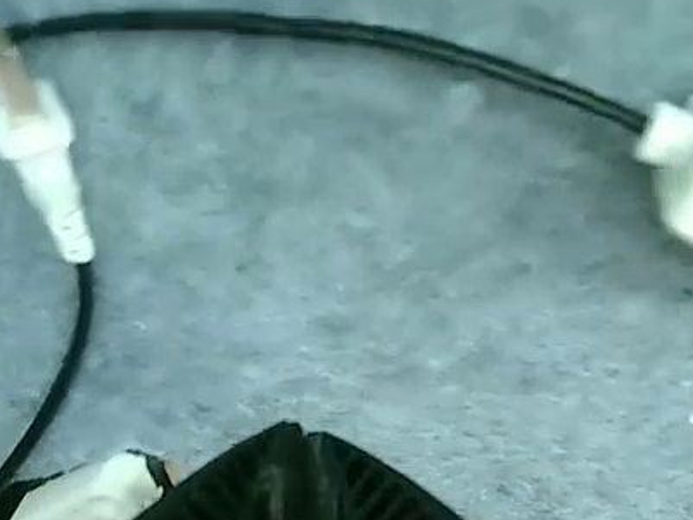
Q1. Of pixel (80, 251) and pixel (507, 121), which is a longer way from the camera?
A1. Pixel (80, 251).

Q2. Of pixel (66, 175) and pixel (576, 71), which is a longer way from the camera?
A2. Pixel (66, 175).

Q3. Give the 3D distance separating pixel (80, 251) and pixel (66, 175). Round it.
A3. 2 centimeters.

Q4. the depth at the plug at pixel (33, 132)? Round it.
A4. 16 centimeters.

Q5. depth from camera for pixel (327, 0)
Round it.
A5. 15 centimeters.

Q6. Tell me the distance from the viewpoint to pixel (507, 230). Round it.
A6. 17 centimeters.

Q7. Tell me the distance from the viewpoint to pixel (222, 4). Round it.
A7. 15 centimeters.

Q8. Measure the plug at pixel (33, 132) to pixel (507, 121), straight line. Round it.
A8. 10 centimeters.

